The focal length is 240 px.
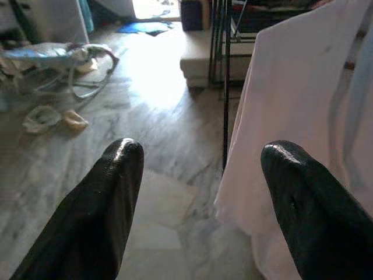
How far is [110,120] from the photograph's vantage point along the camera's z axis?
1303mm

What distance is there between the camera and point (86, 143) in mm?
1170

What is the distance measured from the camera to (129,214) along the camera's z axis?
0.268ft

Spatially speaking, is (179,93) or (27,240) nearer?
(27,240)

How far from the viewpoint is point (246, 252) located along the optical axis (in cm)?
76.9

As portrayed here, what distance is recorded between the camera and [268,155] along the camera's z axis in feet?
0.312

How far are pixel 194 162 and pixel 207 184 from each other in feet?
0.430

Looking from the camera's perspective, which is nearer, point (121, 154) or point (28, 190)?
point (121, 154)

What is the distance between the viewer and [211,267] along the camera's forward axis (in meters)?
0.740

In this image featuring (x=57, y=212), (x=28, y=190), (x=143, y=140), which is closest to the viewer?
(x=57, y=212)

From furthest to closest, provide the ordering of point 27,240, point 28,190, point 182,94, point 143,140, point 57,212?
point 182,94
point 143,140
point 28,190
point 27,240
point 57,212

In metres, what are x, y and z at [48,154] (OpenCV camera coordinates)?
(-0.668, 0.069, 1.115)

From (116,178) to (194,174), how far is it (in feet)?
3.101

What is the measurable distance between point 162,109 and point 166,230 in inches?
29.16

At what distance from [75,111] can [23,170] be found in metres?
0.454

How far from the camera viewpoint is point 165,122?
128.0 centimetres

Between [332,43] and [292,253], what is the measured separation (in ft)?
1.083

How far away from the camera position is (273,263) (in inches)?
24.50

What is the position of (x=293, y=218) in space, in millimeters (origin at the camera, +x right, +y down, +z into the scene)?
(34, 26, 77)

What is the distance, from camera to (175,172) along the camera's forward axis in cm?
101.8

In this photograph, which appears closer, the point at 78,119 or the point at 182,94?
the point at 78,119

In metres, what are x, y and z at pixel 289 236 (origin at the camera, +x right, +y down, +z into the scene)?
(0.034, 0.033, 0.081)

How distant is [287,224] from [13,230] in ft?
3.479
